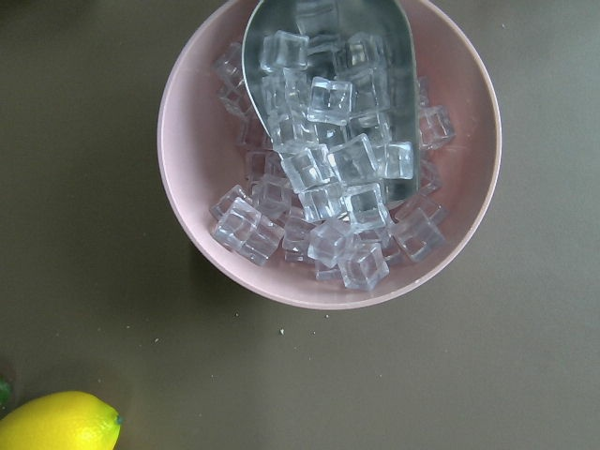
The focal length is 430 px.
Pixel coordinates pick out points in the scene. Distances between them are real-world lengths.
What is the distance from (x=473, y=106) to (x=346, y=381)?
8.72 inches

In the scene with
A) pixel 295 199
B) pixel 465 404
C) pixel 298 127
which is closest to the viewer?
pixel 298 127

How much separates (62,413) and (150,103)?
0.238 m

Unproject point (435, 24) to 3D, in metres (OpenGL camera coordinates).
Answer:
(0.081, 0.120, -0.262)

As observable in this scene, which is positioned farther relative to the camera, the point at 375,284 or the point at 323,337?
the point at 323,337

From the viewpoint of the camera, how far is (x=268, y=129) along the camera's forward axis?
26.5 centimetres

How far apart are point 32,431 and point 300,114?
0.271 metres

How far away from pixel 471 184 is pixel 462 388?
6.74 inches

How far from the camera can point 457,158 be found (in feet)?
0.960

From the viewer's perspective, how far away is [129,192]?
0.347 m

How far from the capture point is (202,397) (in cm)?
34.0

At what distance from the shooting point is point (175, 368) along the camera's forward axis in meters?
0.341

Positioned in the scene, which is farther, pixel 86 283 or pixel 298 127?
pixel 86 283

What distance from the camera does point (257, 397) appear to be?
1.116 ft

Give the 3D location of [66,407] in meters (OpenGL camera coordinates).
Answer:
(-0.163, -0.128, -0.300)

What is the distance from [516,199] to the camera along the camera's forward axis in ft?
1.145

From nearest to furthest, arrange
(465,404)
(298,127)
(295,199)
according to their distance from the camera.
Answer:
(298,127) < (295,199) < (465,404)

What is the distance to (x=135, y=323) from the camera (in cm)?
34.2

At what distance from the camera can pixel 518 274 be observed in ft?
1.136

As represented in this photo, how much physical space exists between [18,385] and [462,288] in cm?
35.9

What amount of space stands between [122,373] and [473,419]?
0.914 feet

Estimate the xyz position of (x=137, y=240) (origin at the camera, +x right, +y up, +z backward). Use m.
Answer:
(-0.130, -0.013, -0.345)
